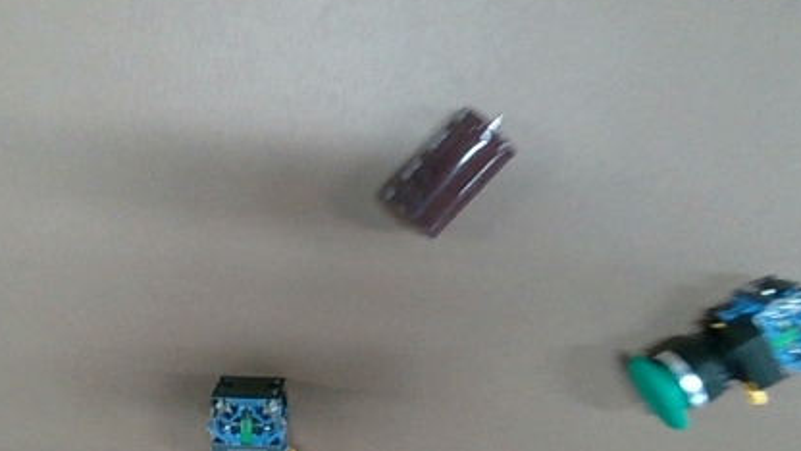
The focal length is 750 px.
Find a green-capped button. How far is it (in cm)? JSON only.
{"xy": [726, 353], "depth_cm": 32.7}
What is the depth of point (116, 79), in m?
0.331
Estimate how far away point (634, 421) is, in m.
0.362
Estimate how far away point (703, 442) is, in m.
0.364
